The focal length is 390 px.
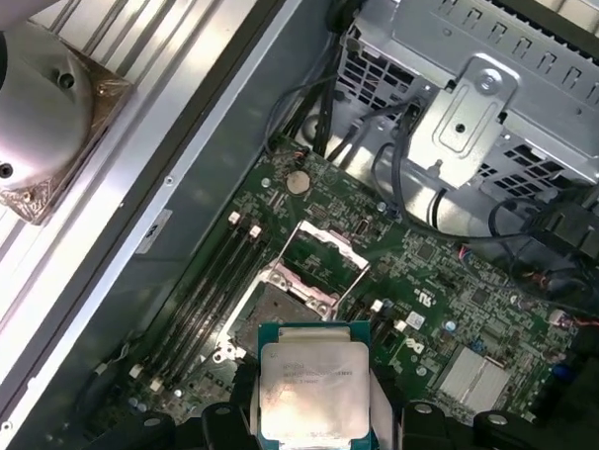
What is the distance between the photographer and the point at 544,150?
261 millimetres

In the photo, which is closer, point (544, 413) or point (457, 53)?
point (457, 53)

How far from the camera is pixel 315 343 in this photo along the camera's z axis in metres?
0.155

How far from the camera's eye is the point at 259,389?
15.1 centimetres

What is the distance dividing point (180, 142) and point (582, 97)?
0.257 meters

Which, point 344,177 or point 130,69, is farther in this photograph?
point 130,69

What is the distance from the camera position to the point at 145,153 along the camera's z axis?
363 mm

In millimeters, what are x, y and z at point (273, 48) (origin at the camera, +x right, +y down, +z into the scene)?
(-14, -91, 202)

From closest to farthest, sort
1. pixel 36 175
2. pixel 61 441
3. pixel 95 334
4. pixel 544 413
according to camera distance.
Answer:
pixel 95 334, pixel 61 441, pixel 544 413, pixel 36 175

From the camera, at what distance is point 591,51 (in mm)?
260

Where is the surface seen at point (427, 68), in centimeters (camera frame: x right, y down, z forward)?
(8.5, -10.4, 26.3)

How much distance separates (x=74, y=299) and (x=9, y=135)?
0.192 meters

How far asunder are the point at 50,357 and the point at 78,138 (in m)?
0.231

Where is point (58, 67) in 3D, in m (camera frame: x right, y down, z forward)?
(-0.208, -0.136, 0.333)

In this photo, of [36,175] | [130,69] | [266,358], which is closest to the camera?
[266,358]

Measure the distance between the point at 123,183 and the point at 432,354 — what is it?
1.026ft

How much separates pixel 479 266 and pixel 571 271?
0.222ft

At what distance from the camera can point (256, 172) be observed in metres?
0.338

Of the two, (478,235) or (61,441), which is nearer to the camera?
(61,441)

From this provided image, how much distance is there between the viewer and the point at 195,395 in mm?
322

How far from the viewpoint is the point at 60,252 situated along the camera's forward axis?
1.170 feet

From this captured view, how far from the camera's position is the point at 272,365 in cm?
15.2

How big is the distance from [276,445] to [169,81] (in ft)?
1.083
